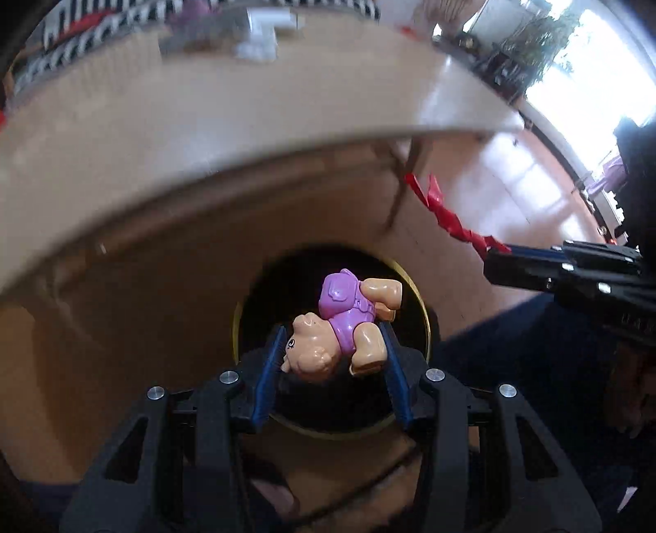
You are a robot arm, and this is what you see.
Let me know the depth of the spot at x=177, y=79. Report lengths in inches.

5.7 in

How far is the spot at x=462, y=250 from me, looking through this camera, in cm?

72.9 cm

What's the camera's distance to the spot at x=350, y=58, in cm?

22.3 cm

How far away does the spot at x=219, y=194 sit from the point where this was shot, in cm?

51.3 cm

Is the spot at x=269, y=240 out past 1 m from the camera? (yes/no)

no

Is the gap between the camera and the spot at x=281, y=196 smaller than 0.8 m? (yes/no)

yes

